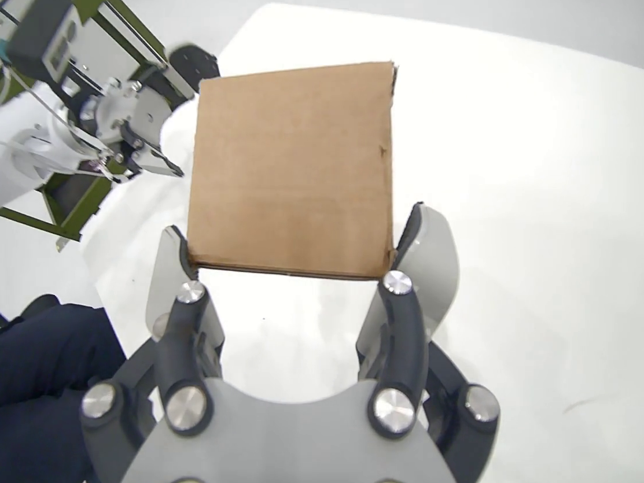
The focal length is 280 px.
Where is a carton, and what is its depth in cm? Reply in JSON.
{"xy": [291, 173], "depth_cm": 10.3}
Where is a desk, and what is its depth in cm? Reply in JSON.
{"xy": [521, 155], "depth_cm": 24.7}
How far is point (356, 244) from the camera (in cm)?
9.6
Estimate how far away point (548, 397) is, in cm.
18.3
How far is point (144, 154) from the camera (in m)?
0.268
